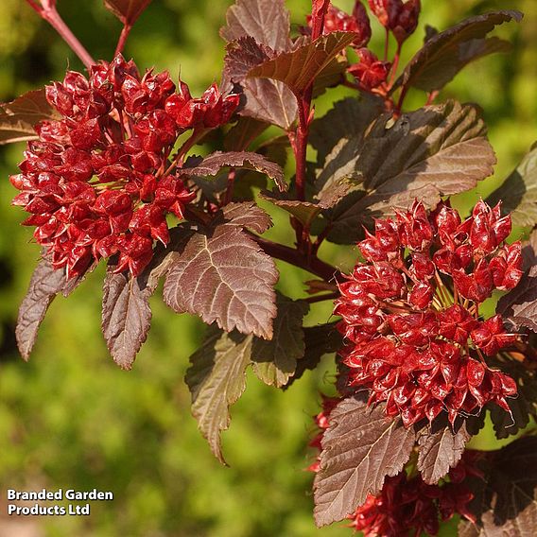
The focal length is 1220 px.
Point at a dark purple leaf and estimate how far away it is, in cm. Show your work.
Position in the image: (407, 165)
Opposite edges: (327, 215), (484, 126)
Apparent size = √((484 − 327)² + (215 − 126)²) = 180 px
True size ≈ 4.5 cm
Distance = focal length × true size / apparent size = 1220 × 4.5 / 180 = 30.5 cm
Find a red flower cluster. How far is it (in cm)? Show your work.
Position in the image: (111, 164)
Opposite edges: (54, 264), (165, 73)
Apparent size = √((165 − 54)² + (264 − 73)²) = 221 px
True size ≈ 5.0 cm
Distance = focal length × true size / apparent size = 1220 × 5.0 / 221 = 27.6 cm
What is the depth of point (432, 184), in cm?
29.4
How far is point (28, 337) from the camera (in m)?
0.292
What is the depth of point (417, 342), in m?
0.264
